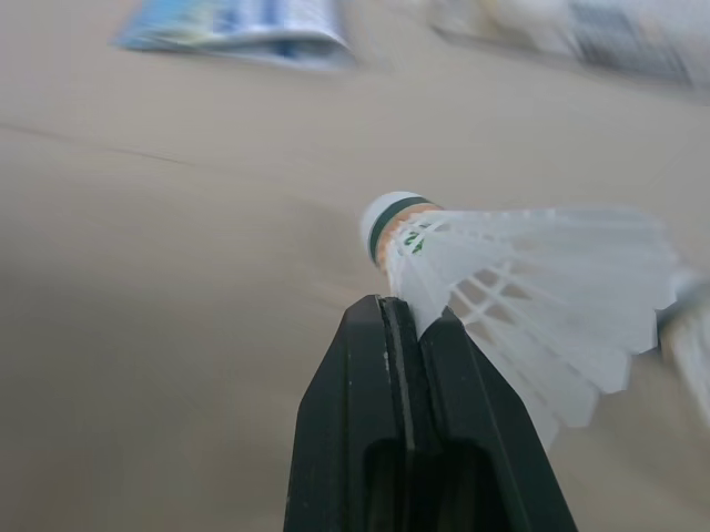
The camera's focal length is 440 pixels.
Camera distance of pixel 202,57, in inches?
10.2 in
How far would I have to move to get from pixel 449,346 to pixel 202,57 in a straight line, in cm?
25.8 cm
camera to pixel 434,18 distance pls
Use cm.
37.2 cm
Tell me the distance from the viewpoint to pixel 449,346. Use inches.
2.7 in
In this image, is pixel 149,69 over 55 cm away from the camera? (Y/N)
N
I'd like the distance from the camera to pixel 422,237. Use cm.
10.7 cm
